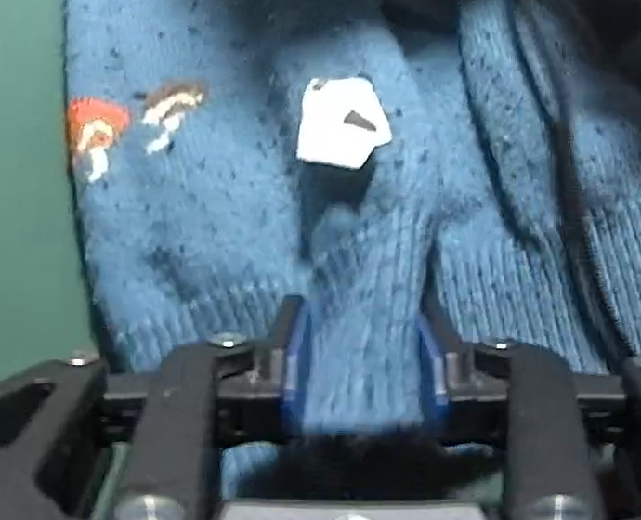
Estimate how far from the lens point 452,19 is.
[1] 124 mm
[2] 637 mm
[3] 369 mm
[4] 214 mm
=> 4
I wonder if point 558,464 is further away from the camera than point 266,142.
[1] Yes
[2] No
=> 2
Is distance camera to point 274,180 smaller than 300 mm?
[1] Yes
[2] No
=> 1
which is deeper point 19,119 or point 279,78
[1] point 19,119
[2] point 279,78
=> 1
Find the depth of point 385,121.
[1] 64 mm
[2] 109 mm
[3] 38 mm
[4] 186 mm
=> 4
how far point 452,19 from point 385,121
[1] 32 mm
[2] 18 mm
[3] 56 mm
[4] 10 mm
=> 3
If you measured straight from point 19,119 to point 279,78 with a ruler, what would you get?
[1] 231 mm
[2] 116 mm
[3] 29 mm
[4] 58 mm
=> 2
